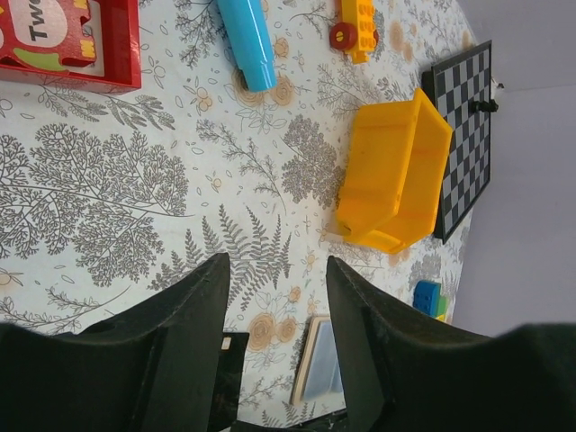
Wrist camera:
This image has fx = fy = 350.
How much more distant than the spot at <136, 245> is the spot at <214, 215>?
(A) 0.094 metres
(B) 0.023 metres
(C) 0.189 metres
(D) 0.046 metres
(D)

Let me check the distance from the spot at <386, 208> to the spot at <490, 53>.
(A) 0.893 metres
(B) 0.589 metres
(B)

Which is farther away in this picture, the spot at <490, 53> or the spot at <33, 82>?
(A) the spot at <490, 53>
(B) the spot at <33, 82>
(A)

Quick check: how far is the spot at <33, 82> from the spot at <136, 245>?
(A) 0.075 metres
(B) 0.117 metres
(B)

Nearer to camera: the spot at <404, 40>, or the spot at <386, 208>?
(A) the spot at <386, 208>
(B) the spot at <404, 40>
(A)

Tell me the distance from the viewpoint to the spot at <481, 151>.
(A) 0.436 metres
(B) 0.772 metres
(B)

Give me the direct distance from the spot at <214, 215> to the spot at <404, 40>.
(A) 0.398 metres
(B) 0.275 metres
(C) 0.190 metres
(D) 0.575 metres
(A)

